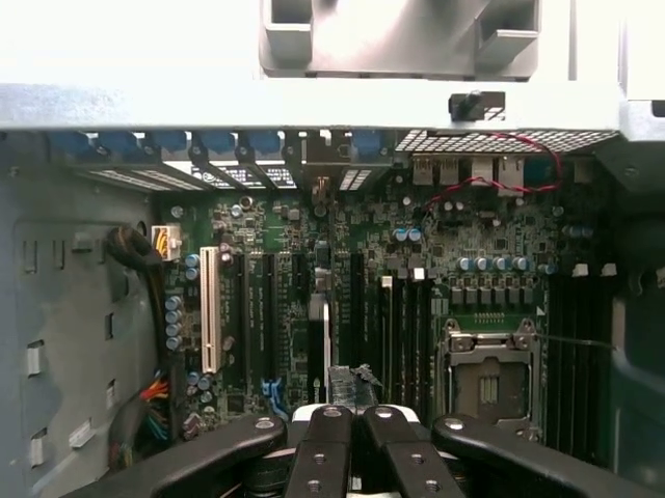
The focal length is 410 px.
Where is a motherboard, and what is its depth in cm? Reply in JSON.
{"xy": [411, 282], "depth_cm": 28.5}
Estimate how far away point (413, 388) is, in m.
0.291
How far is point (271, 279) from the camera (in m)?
0.285
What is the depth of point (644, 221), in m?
0.261
